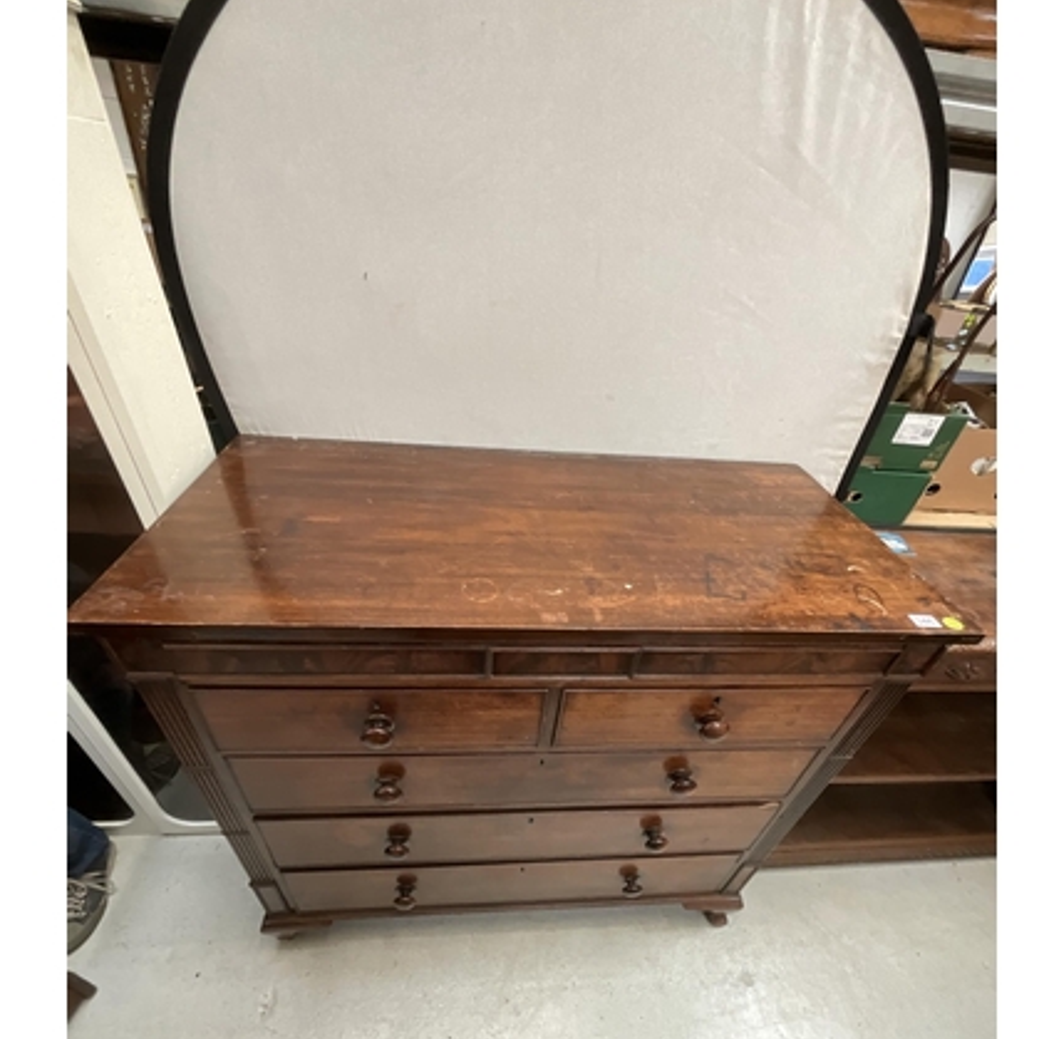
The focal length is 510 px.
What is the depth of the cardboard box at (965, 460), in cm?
119.7
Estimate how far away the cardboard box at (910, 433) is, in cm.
109.6
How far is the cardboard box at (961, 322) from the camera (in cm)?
104.2
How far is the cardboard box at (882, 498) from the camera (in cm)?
116.5
